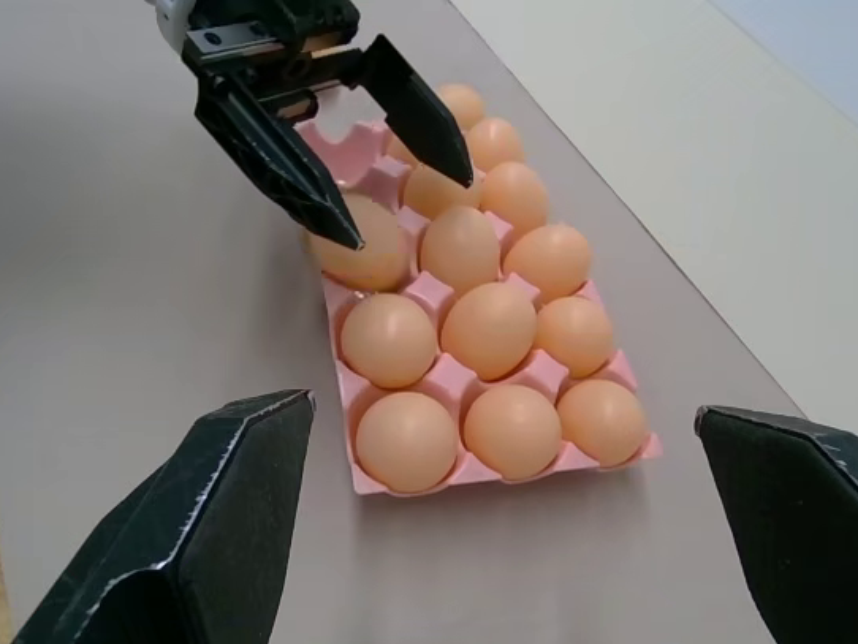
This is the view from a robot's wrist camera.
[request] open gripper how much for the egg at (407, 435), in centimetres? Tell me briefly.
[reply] In reality, the egg at (407, 435) is 3.9 centimetres wide.
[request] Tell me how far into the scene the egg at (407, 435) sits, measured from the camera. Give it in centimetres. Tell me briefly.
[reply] The egg at (407, 435) is at a depth of 22.8 centimetres.
